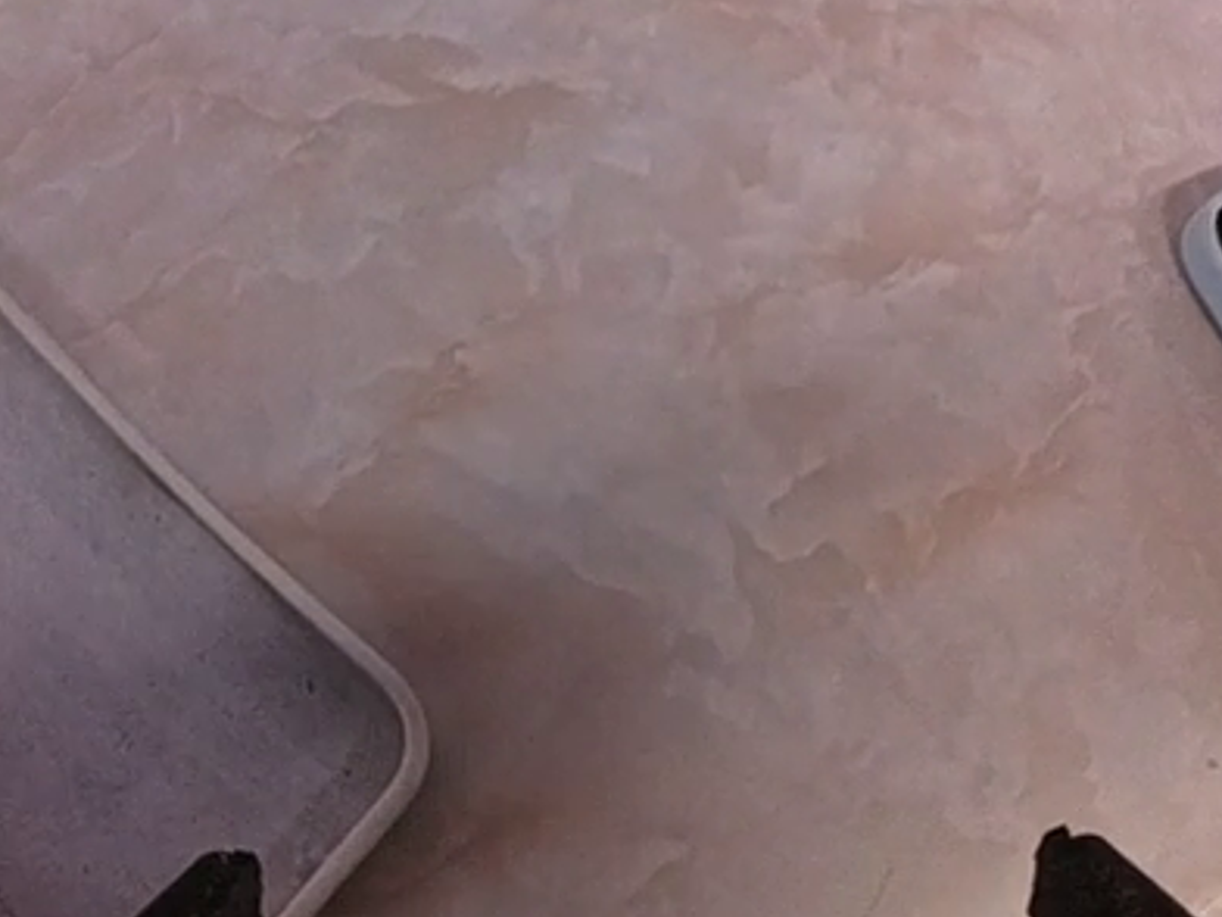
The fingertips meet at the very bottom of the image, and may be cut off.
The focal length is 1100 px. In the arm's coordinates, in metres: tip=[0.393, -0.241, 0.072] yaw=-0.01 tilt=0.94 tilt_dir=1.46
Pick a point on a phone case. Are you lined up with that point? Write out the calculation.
Phone case: at (60, 681)
Spot straight below the gripper: (591, 903)
Offset right in the image: about -0.084 m
Offset up in the image: about 0.029 m
Image right, in the arm's axes = (cos(yaw), sin(yaw)) = (cos(-0.01), sin(-0.01)) = (1.000, -0.010)
Image up, in the arm's axes = (-sin(yaw), cos(yaw)) = (0.010, 1.000)
Move = offset right * image right + offset up * image up = -0.084 * (1.000, -0.010) + 0.029 * (0.010, 1.000) = (-0.084, 0.030) m
Target = tip + move = (0.393, -0.241) + (-0.084, 0.030) = (0.309, -0.211) m
Length of the move = sqrt((-0.084)^2 + 0.030^2) = 0.089 m
Lined up (within 0.02 m)? 0.089 >= 0.02, so no
